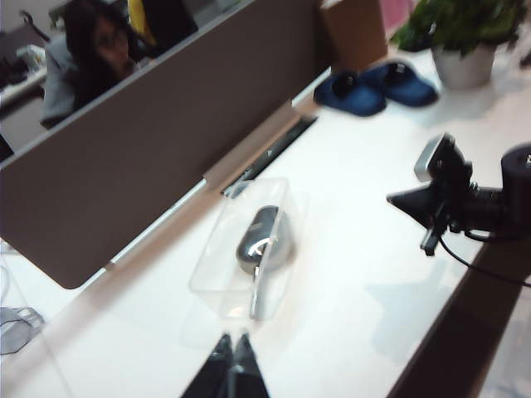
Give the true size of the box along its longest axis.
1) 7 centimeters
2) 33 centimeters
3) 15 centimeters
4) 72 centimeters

2

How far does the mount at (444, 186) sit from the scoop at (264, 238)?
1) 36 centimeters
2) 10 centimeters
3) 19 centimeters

1

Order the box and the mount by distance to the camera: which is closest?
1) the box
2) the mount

2

